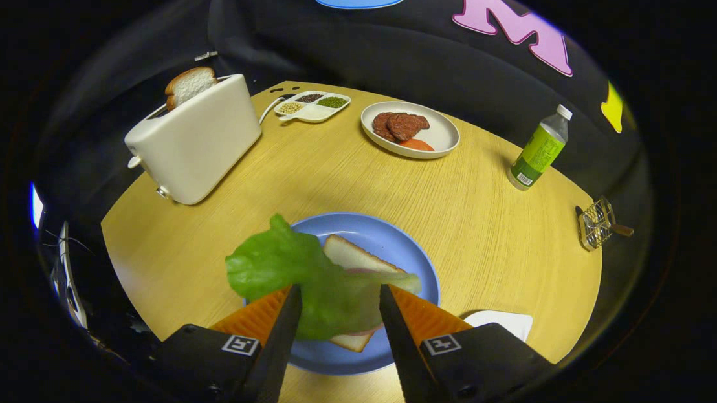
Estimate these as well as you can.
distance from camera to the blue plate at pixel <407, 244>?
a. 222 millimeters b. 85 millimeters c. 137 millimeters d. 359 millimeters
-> a.
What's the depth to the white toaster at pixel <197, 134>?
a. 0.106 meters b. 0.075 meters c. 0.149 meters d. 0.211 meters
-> d.
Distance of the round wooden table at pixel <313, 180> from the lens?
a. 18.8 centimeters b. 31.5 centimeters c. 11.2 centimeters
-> b.
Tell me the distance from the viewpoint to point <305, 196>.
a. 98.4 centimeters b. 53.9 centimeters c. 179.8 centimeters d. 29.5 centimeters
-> d.
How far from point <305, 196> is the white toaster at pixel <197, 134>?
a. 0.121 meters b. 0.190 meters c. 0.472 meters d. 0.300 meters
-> b.
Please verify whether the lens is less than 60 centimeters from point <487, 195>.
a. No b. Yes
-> b.
